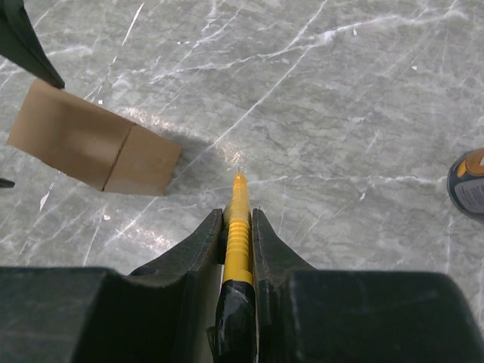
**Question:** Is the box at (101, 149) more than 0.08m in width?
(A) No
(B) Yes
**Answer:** (A) No

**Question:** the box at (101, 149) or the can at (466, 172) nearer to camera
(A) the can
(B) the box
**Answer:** (B) the box

